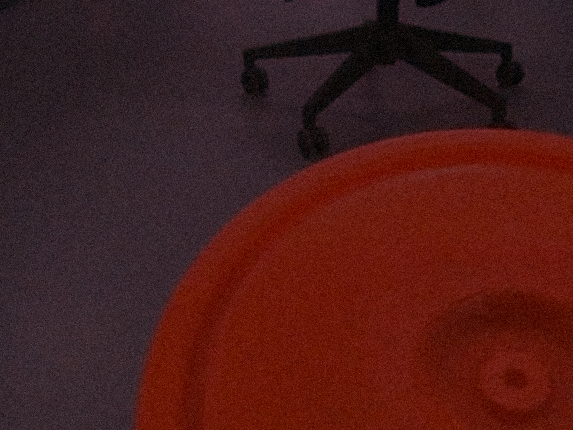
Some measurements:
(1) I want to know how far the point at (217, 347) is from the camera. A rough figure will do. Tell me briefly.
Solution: About 0.06 metres.
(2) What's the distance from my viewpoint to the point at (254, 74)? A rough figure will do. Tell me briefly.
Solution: About 1.84 metres.
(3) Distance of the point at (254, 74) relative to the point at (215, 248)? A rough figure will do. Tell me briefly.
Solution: Around 1.80 metres, point to point.
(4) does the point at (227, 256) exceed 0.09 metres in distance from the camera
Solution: No.
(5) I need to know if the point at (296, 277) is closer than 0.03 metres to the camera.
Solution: No.
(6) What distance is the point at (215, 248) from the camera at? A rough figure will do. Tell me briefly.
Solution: Roughly 0.07 metres from the viewpoint.
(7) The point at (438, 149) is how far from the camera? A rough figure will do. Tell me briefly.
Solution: Roughly 0.07 metres from the viewpoint.
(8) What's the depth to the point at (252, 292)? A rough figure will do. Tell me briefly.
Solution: About 0.06 metres from the camera.
